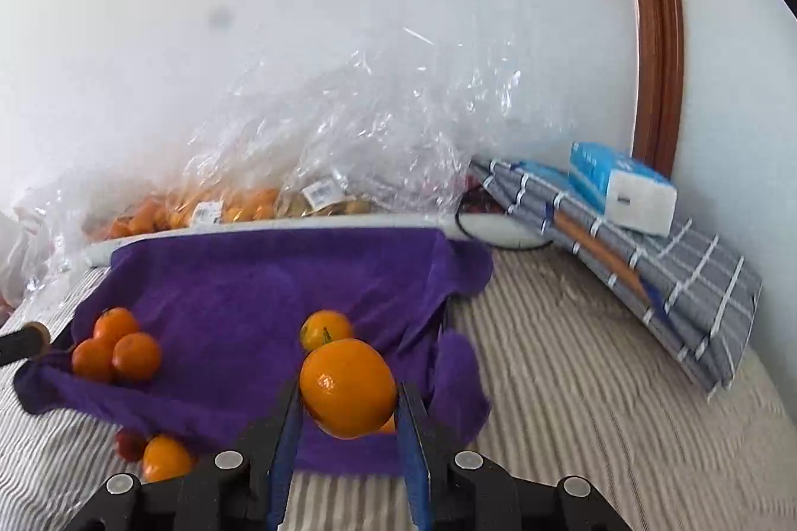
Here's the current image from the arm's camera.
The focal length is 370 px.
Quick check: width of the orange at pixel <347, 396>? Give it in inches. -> approximately 1.2 in
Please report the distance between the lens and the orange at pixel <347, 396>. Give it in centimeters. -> approximately 10.8 cm
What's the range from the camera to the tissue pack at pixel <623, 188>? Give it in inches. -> approximately 10.4 in
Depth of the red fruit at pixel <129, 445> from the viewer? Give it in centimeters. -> approximately 18.9 cm
